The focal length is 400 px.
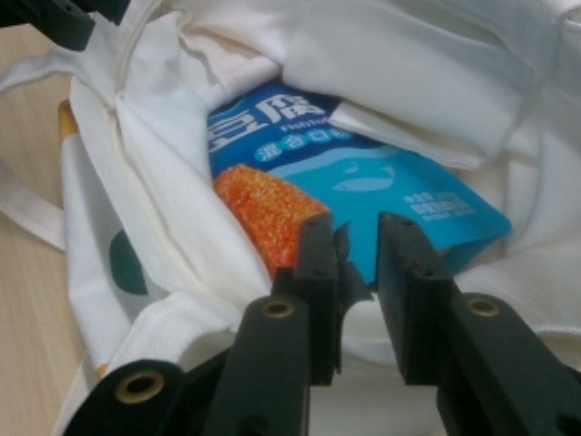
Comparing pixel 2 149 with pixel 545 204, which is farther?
pixel 2 149

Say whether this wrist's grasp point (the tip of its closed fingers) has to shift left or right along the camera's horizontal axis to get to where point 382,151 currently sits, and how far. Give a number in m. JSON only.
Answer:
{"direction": "right", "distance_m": 0.034}

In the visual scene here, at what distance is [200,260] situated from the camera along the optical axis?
0.529ft

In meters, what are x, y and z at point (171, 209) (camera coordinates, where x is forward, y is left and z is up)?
(0.179, 0.052, 0.004)

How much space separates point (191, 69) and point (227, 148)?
8.5cm

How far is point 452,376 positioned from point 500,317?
14mm

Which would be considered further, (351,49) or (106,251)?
(351,49)

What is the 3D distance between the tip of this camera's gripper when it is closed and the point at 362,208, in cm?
6.3

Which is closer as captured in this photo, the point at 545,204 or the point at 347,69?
the point at 545,204

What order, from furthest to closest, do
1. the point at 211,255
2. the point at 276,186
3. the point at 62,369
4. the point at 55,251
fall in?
the point at 55,251 → the point at 62,369 → the point at 276,186 → the point at 211,255

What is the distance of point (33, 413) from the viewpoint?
0.21m

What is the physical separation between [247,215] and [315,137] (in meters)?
0.07

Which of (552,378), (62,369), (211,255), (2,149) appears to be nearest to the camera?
(552,378)

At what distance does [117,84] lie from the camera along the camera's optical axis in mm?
242

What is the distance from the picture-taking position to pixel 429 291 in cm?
7.2

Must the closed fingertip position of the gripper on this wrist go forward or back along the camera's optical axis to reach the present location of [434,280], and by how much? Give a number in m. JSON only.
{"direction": "back", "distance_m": 0.040}

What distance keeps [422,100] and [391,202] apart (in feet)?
0.26

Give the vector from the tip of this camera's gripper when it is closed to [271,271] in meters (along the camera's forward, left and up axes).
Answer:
(0.050, 0.024, -0.015)

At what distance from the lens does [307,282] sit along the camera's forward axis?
0.07m

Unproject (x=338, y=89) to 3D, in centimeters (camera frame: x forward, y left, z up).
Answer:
(25.2, -3.1, 8.2)

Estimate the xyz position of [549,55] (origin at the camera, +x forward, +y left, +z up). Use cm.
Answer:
(14.1, -9.7, 6.1)

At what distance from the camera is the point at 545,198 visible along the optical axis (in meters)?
0.17

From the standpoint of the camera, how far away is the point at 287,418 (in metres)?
0.05

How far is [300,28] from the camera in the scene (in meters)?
0.27

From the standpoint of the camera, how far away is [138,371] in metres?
0.06

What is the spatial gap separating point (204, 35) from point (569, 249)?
11.04 inches

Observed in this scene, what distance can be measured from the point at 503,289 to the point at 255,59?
0.22m
